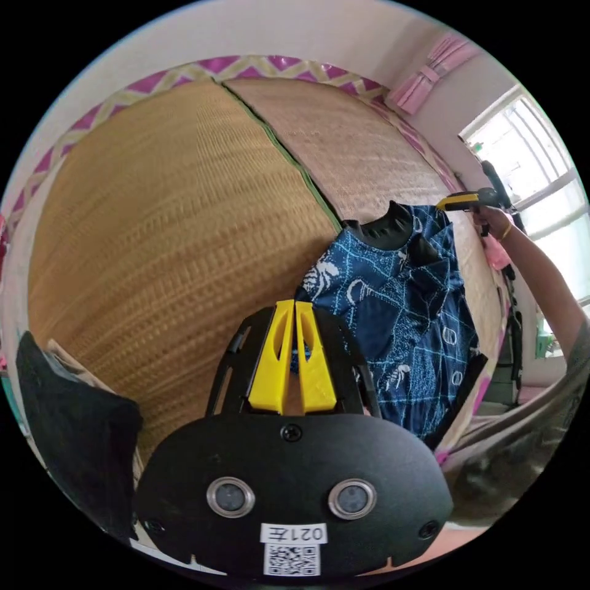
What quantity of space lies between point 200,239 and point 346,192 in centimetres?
39.1

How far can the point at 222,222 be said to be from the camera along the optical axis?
0.308m

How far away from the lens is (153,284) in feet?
0.835

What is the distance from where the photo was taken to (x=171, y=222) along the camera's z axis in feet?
0.919

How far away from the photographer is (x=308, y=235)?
346 millimetres

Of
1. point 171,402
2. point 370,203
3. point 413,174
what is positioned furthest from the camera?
point 413,174

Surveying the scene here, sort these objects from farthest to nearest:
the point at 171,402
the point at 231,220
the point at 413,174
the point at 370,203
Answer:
the point at 413,174
the point at 370,203
the point at 231,220
the point at 171,402

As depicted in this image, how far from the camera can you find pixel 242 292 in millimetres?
291

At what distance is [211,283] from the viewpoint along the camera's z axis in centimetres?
28.3

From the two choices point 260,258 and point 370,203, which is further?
point 370,203

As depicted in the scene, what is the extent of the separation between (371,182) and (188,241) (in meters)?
0.564

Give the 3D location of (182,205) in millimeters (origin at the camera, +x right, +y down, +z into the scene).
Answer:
(-246, -203, 291)

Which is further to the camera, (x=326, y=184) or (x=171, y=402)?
(x=326, y=184)

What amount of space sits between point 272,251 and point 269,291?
0.253 feet

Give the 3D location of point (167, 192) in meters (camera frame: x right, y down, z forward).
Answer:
(-0.297, -0.249, 0.284)

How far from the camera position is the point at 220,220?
0.308 meters

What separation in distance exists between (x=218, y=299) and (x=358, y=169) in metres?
0.586

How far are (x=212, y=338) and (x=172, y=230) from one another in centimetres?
23.1

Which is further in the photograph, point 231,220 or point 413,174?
point 413,174

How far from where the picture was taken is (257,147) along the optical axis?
0.371m

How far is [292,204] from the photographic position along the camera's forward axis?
0.352m

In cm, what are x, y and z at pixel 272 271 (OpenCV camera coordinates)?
(-4.5, -5.2, 31.1)

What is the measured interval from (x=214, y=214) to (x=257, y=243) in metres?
0.118
